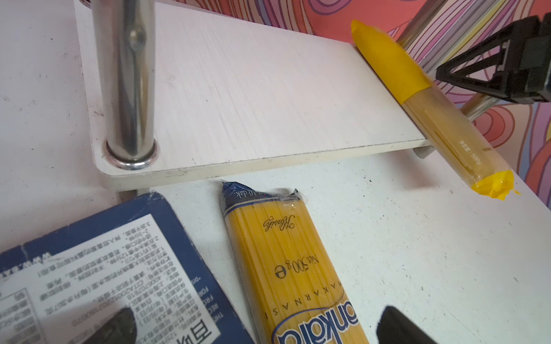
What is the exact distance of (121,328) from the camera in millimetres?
80

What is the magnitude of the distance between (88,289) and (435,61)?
100.2cm

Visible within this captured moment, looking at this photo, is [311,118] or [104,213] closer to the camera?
[104,213]

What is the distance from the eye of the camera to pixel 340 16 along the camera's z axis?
1.967 ft

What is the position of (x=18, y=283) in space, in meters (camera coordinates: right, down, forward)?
(-0.097, 0.040, 0.082)

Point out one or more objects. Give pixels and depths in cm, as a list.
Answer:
- blue box (55, 272): 8.9 cm
- ankara pack (281, 258): 19.7 cm
- table (452, 272): 32.5 cm

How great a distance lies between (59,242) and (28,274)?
0.014 meters

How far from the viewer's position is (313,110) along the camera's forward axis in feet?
0.861

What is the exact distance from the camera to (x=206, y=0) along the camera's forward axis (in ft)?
1.505

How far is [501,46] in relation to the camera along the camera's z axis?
1.006 feet

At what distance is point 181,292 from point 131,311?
0.069 feet

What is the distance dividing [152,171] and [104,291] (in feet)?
0.225

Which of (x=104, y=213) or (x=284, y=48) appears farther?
(x=284, y=48)

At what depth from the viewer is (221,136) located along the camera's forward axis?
0.185m

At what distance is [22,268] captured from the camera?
3.33 inches

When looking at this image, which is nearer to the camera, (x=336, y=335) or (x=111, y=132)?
(x=111, y=132)

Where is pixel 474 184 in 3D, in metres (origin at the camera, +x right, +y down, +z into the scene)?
(0.234, 0.015, 0.312)

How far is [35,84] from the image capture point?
0.209 meters
